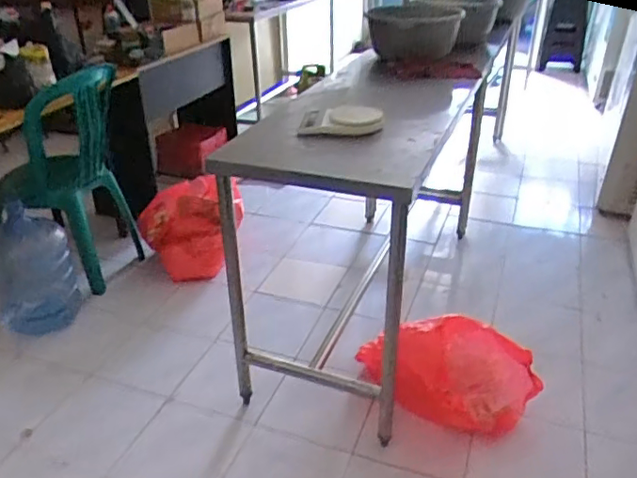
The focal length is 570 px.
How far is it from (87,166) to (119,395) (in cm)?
93.3

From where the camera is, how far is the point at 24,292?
190.6 centimetres

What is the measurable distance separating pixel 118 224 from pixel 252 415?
1.315 metres

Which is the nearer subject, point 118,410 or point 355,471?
point 355,471

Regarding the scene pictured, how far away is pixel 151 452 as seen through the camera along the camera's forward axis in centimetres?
151.6

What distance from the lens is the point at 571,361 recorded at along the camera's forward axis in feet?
6.900

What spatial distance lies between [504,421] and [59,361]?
1428 millimetres

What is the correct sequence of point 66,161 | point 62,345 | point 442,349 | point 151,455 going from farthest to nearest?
point 66,161
point 62,345
point 442,349
point 151,455

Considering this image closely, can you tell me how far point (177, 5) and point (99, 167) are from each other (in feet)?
2.897

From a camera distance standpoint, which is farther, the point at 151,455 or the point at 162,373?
the point at 162,373

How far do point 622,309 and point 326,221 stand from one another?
1344mm

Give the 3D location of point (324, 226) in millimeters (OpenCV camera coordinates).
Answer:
(28, -63, 2832)

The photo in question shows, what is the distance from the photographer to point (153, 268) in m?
2.346

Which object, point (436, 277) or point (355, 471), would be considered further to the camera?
point (436, 277)

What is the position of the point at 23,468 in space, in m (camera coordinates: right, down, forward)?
(-0.732, 0.569, 1.417)

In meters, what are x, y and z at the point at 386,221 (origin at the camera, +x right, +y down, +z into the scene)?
(0.343, -0.088, 2.891)

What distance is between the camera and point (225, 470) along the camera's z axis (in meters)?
1.517

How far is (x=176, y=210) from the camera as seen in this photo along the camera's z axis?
7.400 feet

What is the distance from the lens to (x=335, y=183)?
47.59 inches

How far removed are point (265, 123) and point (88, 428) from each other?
104.1 centimetres

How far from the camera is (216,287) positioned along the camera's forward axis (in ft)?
7.142

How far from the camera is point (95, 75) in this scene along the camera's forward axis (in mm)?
1861

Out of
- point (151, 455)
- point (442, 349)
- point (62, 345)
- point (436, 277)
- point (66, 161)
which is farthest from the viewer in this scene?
point (436, 277)
